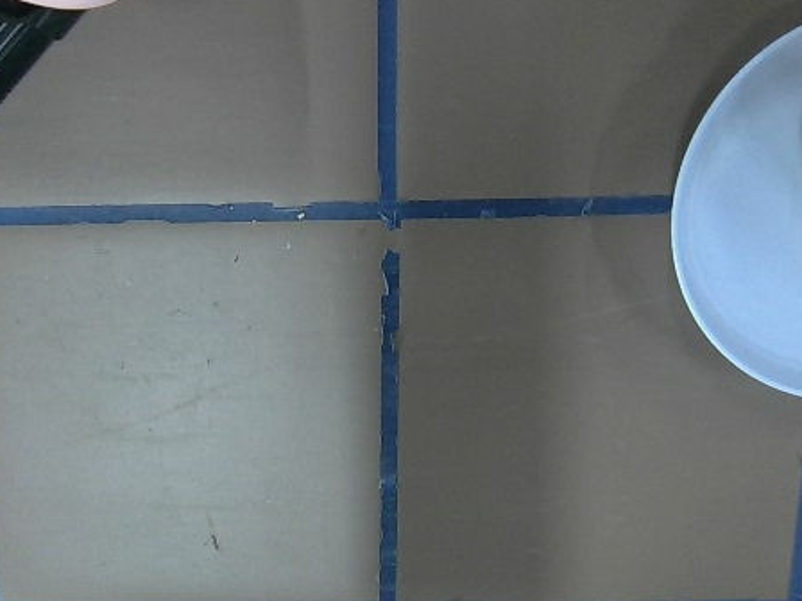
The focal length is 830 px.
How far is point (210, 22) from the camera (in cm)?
42.9
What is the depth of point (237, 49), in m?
0.432
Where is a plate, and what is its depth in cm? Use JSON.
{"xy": [767, 224], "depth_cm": 43.9}
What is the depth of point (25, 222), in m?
0.454
